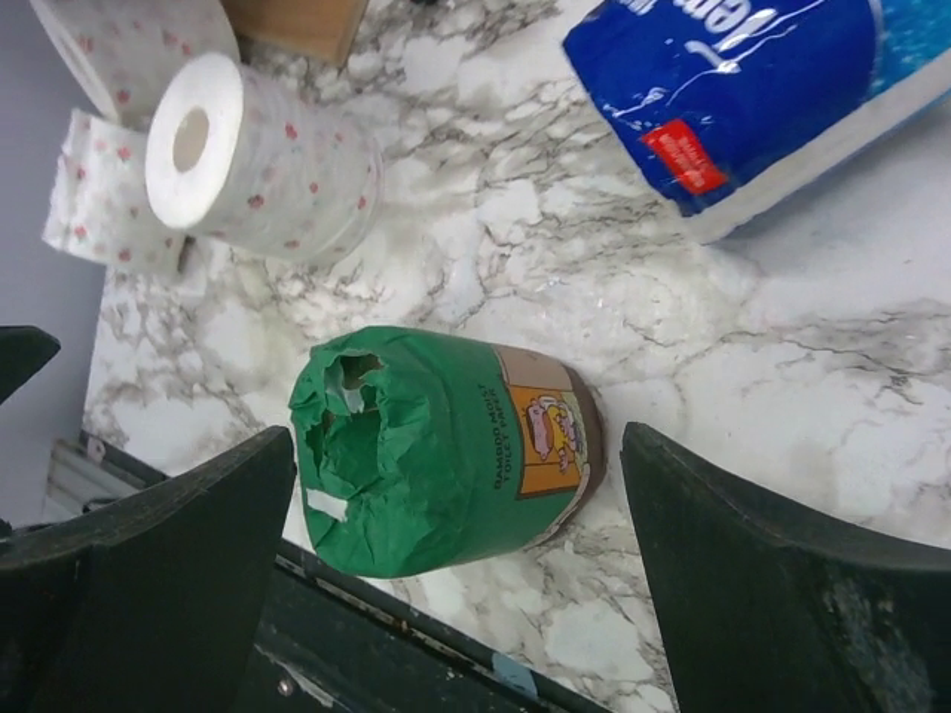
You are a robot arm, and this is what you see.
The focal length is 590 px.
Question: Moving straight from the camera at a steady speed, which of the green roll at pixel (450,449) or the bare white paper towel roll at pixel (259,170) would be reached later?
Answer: the bare white paper towel roll

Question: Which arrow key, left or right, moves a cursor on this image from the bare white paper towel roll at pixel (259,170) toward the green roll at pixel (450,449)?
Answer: right

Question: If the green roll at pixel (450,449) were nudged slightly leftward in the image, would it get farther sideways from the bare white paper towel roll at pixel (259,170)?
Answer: no

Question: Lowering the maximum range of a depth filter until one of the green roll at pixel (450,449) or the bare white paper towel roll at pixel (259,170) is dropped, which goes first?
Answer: the bare white paper towel roll

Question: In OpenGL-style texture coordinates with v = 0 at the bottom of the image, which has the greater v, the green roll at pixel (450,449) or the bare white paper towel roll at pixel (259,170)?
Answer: the bare white paper towel roll

